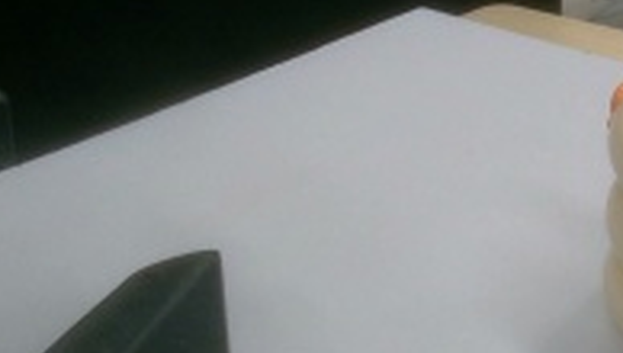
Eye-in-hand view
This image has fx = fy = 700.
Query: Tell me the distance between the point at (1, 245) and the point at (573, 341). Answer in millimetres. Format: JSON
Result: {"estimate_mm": 323}
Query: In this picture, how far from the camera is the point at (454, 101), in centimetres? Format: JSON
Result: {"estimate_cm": 48.2}
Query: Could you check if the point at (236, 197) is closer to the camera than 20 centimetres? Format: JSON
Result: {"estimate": false}
